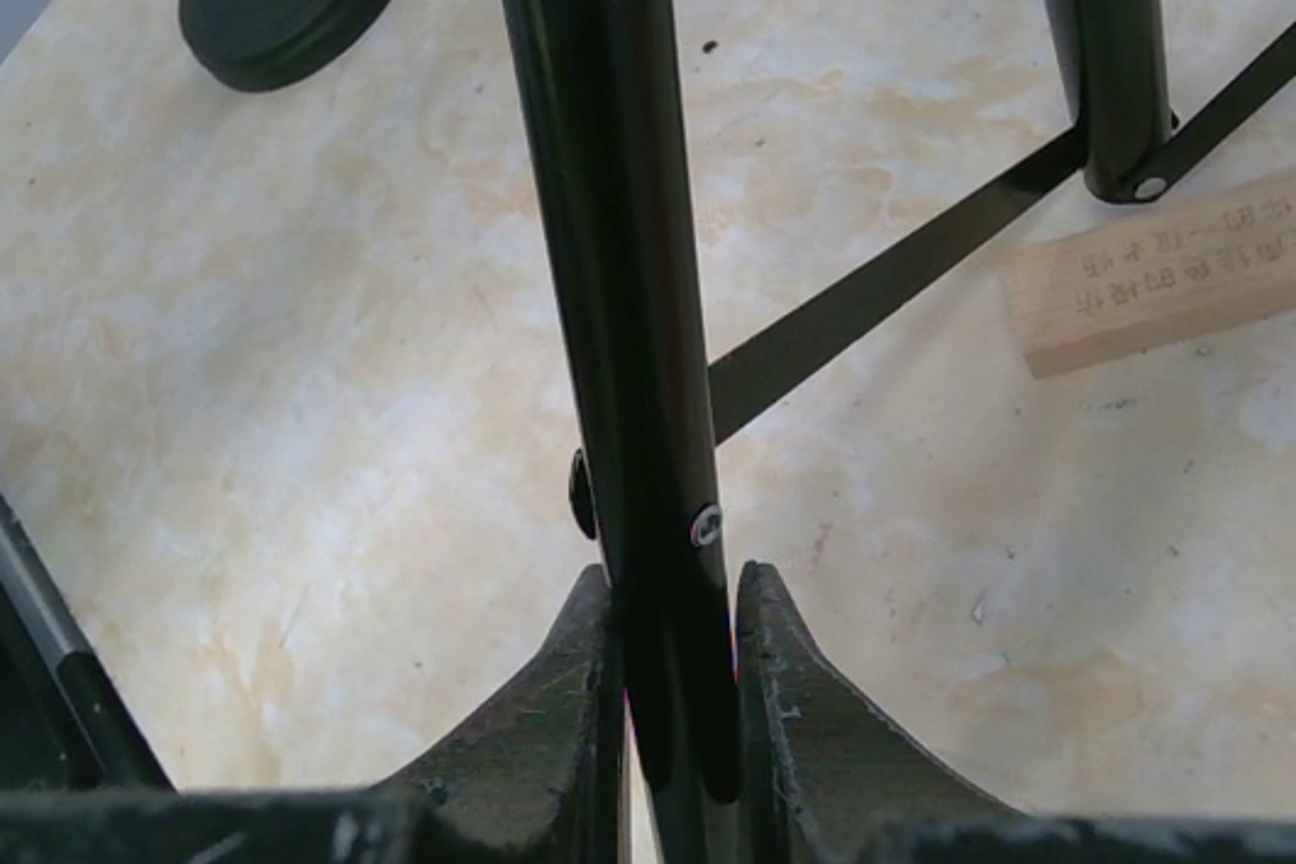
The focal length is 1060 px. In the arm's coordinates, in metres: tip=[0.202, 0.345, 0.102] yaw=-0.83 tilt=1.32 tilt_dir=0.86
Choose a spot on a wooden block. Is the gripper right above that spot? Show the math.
Wooden block: at (1289, 240)
Spot straight below the gripper: (880, 697)
Offset right in the image ≈ 0.093 m
Offset up in the image ≈ 0.078 m
Image right, in the arm's axes = (cos(yaw), sin(yaw)) = (cos(-0.83), sin(-0.83)) = (0.675, -0.738)
Image up, in the arm's axes = (-sin(yaw), cos(yaw)) = (0.738, 0.675)
Move = offset right · image right + offset up · image up = 0.093 · (0.675, -0.738) + 0.078 · (0.738, 0.675) = (0.120, -0.016) m
Target = tip + move = (0.202, 0.345) + (0.120, -0.016) = (0.322, 0.329) m
Distance to move = √(0.120² + (-0.016)²) = 0.121 m
Lined up (within 0.02 m)? 0.121 ≥ 0.02, so no
